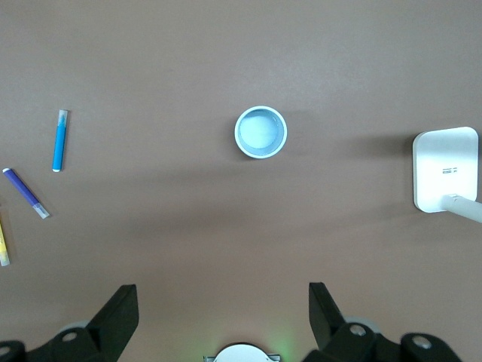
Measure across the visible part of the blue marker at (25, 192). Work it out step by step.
Physical span ≈ 13.2 cm
Opposite edges: (5, 169), (47, 216)
Apparent span = sqrt((47 - 5)^2 + (216 - 169)^2) = 63 px
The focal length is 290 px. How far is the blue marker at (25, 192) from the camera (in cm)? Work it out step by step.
Distance from the camera = focal length * physical span / apparent span = 290 * 13.2 / 63 = 60.8 cm
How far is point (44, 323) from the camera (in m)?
0.716
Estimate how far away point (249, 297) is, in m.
0.680
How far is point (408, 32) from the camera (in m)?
0.548
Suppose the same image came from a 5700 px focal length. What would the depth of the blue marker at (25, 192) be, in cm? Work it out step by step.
Distance from the camera = focal length * physical span / apparent span = 5700 * 13.2 / 63 = 1194.3 cm
